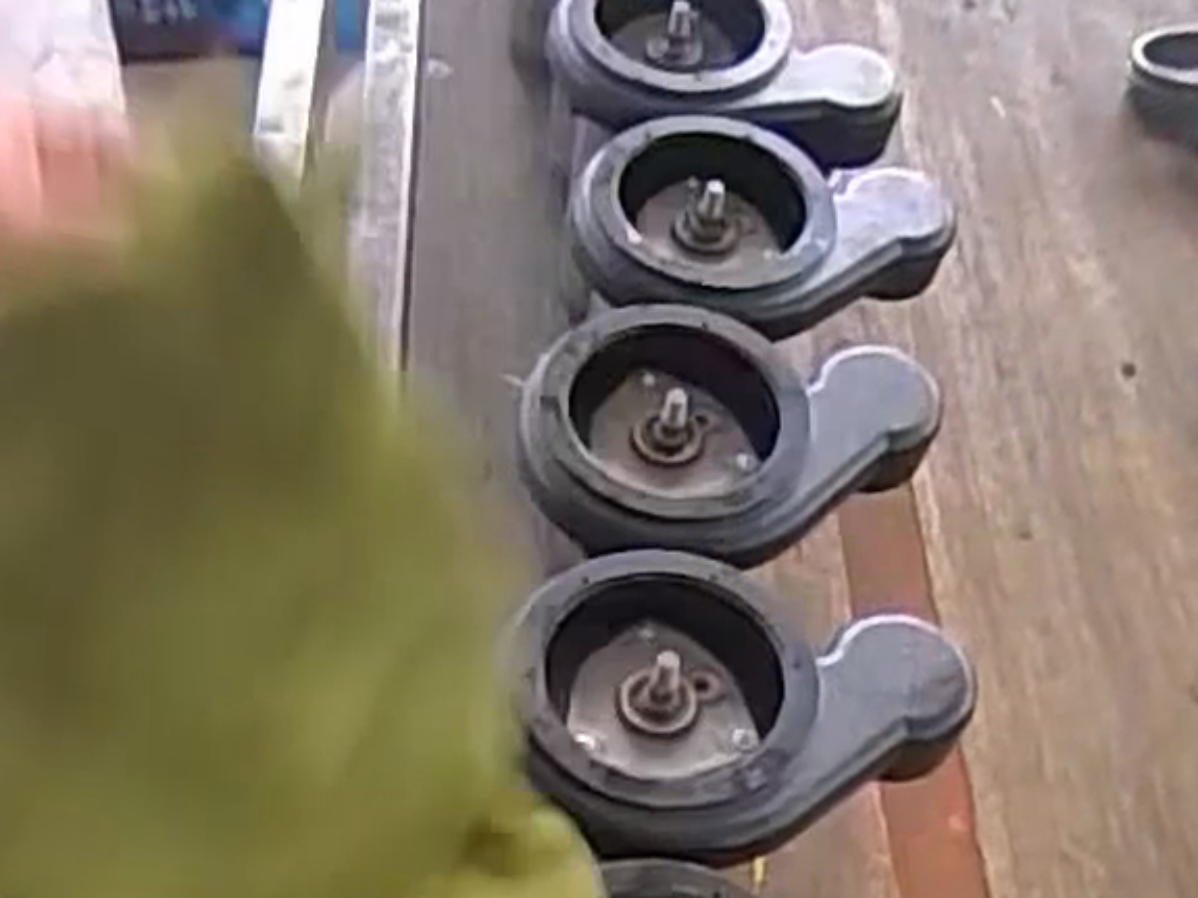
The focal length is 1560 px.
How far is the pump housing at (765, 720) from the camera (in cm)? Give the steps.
Opposite edges: (516, 696), (975, 696)
Actual span ≈ 16.3 cm
Span in pixels = 975 − 516 = 459 px
Depth = focal length × actual span / span in pixels = 1560 × 16.3 / 459 = 55.4 cm
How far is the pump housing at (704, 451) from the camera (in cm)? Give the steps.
Opposite edges: (517, 400), (936, 436)
Actual span ≈ 17.0 cm
Span in pixels = √((936 − 517)² + (436 − 400)²) = 421 px
Depth = focal length × actual span / span in pixels = 1560 × 17.0 / 421 = 63.0 cm
